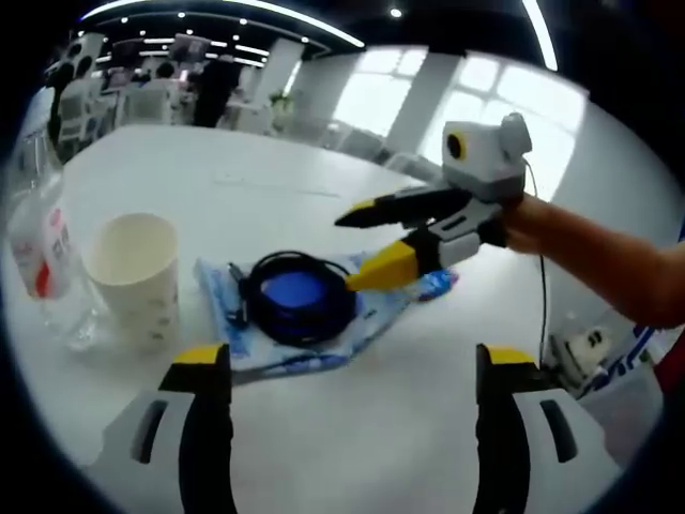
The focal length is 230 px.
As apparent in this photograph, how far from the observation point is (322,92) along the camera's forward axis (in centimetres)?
416.9

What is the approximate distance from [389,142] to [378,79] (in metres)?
1.371

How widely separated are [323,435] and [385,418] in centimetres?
5.5

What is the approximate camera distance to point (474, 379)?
21.0cm

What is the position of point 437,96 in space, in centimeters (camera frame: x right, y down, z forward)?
(114.2, -206.4, 235.9)

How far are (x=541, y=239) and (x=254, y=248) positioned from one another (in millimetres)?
306

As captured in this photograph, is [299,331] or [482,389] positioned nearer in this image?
[482,389]

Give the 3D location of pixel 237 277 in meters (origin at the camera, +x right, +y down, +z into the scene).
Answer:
(-0.101, 0.023, 0.182)

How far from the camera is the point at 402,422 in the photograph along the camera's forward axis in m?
0.146

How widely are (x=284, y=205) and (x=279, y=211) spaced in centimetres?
2.9

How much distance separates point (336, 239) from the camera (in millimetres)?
354

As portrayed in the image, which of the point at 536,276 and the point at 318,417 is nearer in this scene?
the point at 318,417

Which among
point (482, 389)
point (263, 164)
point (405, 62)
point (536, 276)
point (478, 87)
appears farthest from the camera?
point (405, 62)

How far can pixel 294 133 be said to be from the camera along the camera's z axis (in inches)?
86.24

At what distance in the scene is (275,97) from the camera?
2.686 metres

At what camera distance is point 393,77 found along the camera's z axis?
9.382 feet

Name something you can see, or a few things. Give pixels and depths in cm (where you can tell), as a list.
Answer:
- red label [41, 257]
- white counter [353, 428]: 13.1 cm
- coiled black cable [298, 305]
- blue-printed plastic pouch [377, 313]: 24.1 cm
- cream paper cup [136, 273]

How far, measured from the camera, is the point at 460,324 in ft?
0.961
